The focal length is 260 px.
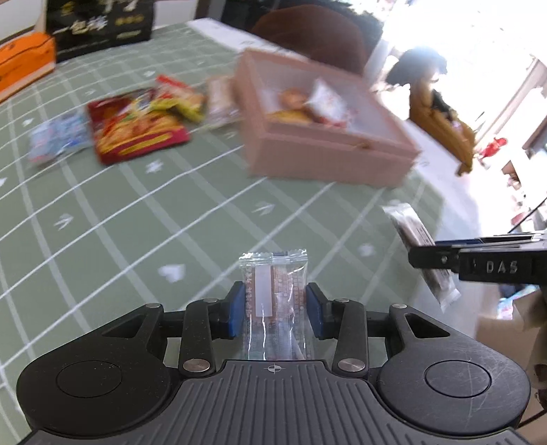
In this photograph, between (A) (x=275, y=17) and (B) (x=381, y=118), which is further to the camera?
(A) (x=275, y=17)

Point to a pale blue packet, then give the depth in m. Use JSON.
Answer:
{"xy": [57, 138], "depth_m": 0.187}

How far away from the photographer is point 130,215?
0.612 feet

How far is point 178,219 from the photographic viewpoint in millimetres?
199

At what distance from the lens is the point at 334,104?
0.334 meters

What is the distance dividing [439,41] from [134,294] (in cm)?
493.5

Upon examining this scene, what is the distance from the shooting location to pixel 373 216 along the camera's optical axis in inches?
10.70

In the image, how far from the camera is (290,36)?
2.913 ft

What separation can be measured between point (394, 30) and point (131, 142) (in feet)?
7.353

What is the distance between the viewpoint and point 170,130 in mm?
241

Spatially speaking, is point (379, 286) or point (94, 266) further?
point (379, 286)

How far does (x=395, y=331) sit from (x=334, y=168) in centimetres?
21.0

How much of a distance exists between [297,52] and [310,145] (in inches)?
36.36

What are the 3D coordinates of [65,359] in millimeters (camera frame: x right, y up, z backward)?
(-59, -38, -49)

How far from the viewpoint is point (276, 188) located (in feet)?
0.822

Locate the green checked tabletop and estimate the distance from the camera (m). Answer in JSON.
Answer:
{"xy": [167, 222], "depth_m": 0.194}

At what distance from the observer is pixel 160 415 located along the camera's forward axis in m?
0.041

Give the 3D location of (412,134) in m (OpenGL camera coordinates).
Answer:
(0.268, 0.170, -0.437)

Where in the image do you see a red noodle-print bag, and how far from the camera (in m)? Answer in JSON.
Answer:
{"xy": [136, 129], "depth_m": 0.227}

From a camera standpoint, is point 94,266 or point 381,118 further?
point 381,118
